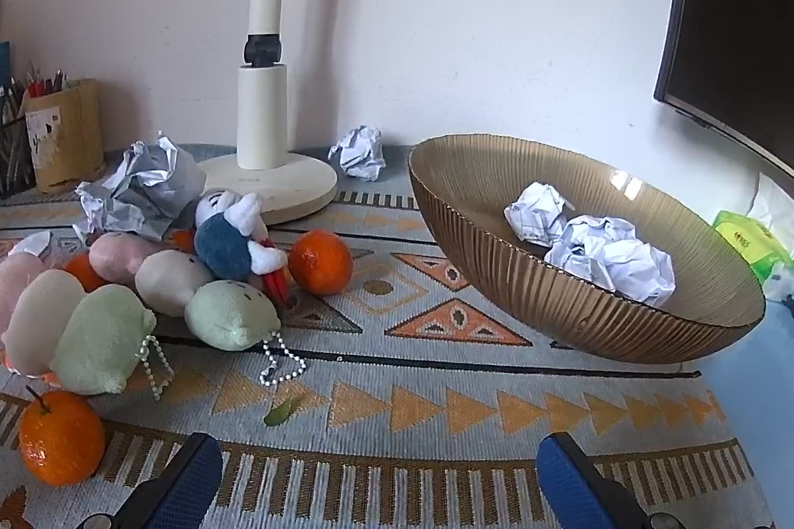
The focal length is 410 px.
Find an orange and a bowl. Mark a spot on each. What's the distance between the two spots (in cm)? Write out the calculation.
Orange: pixel (321, 263), depth: about 22.7 cm
Bowl: pixel (463, 179), depth: about 31.9 cm
Difference across the image: about 13.2 cm
Depth difference = 31.9 - 22.7 = 9.2 cm
Straight-line distance = sqrt(difference across the image^2 + depth difference^2) = sqrt(13.2^2 + 9.2^2) = 16.1 cm
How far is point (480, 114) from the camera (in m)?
0.39
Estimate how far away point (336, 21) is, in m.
0.33
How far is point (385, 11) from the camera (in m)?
0.33
